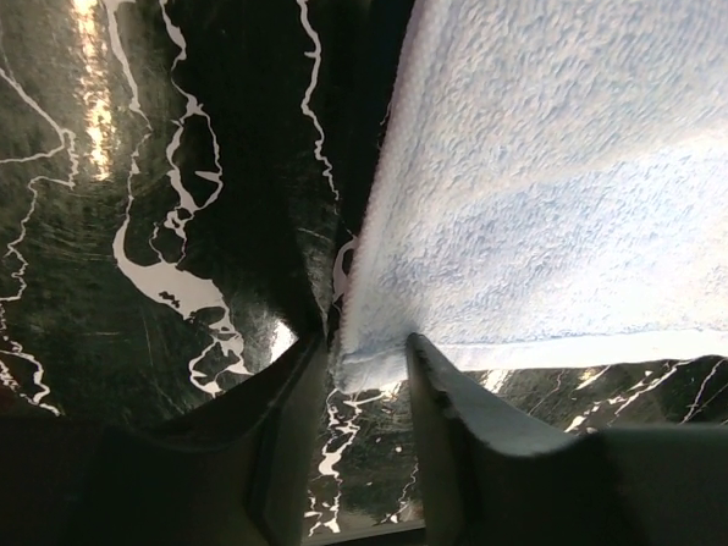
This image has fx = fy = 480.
Figure out the depth difference between point <305, 418> and the closer point <585, 517>
8.5 cm.

What's the additional depth of point <651, 274> compared with the towel near <562, 167>?
3.8 cm.

What's farther from the viewpoint: point <440, 25> or point <302, 310>?
Point <302, 310>.

Please tell me the depth of point <444, 371> as seen from the camera.
10.6 cm.

How far off is point <233, 93> from whoever took this picture?
9.7 cm.

